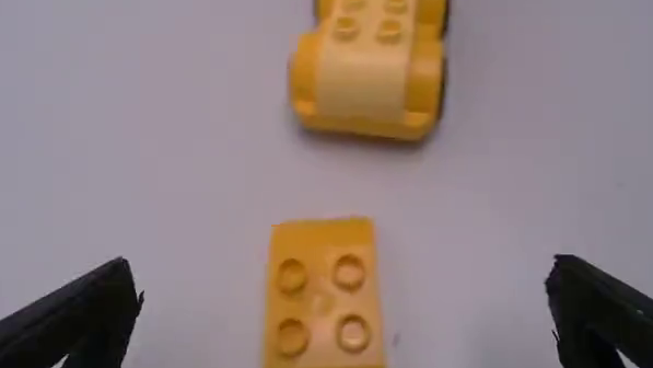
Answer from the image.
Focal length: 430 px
[request] In gripper-forward terms, how far away is the small yellow block from the tips, in m?
[reply] Around 0.014 meters to go.
[request] From the wrist cam's point of view, where is the small yellow block relative to the gripper's aim, horizontally and vertically, in m?
[reply] Needs 0.006 meters to the left and 0.023 meters down to point at the small yellow block.
